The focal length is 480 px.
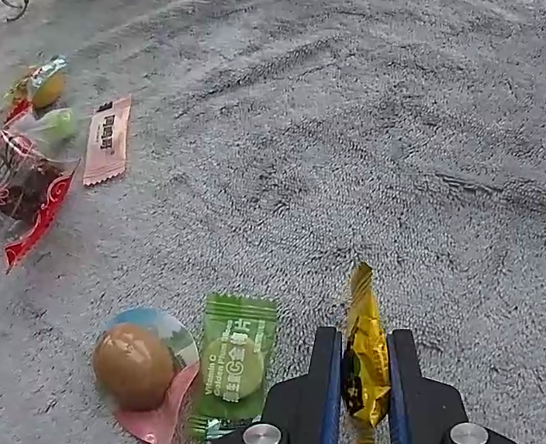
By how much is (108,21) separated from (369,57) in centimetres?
17.0

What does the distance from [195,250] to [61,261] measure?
6.1 centimetres

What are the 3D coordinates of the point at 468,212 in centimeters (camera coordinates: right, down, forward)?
(6.7, -0.3, 15.5)

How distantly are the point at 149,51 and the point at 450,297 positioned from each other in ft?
0.642

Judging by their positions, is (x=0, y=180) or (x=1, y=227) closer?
(x=0, y=180)

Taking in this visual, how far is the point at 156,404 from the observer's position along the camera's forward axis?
0.142 meters

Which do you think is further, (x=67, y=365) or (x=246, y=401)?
(x=67, y=365)

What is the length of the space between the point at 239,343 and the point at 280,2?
180 millimetres

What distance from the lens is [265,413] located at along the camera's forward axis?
0.090m

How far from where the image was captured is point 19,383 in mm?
161

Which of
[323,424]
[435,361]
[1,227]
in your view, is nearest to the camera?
[323,424]

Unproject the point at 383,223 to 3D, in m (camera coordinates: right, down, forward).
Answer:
(0.038, 0.001, 0.160)

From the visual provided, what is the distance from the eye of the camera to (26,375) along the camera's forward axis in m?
0.162

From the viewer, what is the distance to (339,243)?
16.0 centimetres

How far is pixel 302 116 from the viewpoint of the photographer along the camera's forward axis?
19.1 centimetres

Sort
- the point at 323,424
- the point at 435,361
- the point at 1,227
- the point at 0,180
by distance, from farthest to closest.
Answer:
1. the point at 1,227
2. the point at 0,180
3. the point at 435,361
4. the point at 323,424

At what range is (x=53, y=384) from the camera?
158mm

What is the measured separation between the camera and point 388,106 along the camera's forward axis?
18.5 centimetres

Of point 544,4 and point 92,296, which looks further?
point 544,4

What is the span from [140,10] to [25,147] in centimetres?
12.7

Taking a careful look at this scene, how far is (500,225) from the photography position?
150 mm

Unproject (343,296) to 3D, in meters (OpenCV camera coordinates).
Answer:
(0.022, 0.024, 0.151)

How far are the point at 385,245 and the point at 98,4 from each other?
25.6cm
